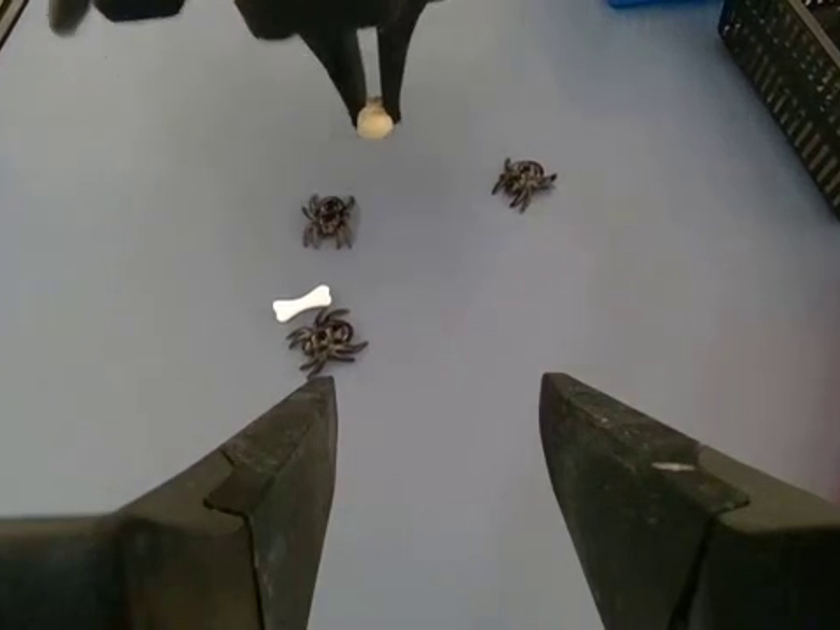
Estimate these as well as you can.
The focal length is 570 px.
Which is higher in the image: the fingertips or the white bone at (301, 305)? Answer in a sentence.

In the image, the white bone at (301, 305) appears higher than the fingertips.

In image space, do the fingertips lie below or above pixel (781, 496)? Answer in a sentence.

The fingertips appear above pixel (781, 496) in the picture.

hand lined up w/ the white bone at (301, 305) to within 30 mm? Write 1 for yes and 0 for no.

0

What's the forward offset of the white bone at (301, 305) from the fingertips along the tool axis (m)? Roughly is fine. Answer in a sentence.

The white bone at (301, 305) lies ahead of the gripper tips, along the gripper axis, by 0.14 m.

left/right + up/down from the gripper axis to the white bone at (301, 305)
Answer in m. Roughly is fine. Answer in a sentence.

The alignment correction needed for the white bone at (301, 305) in the tool frame is 0.05 m left and 0.03 m down.

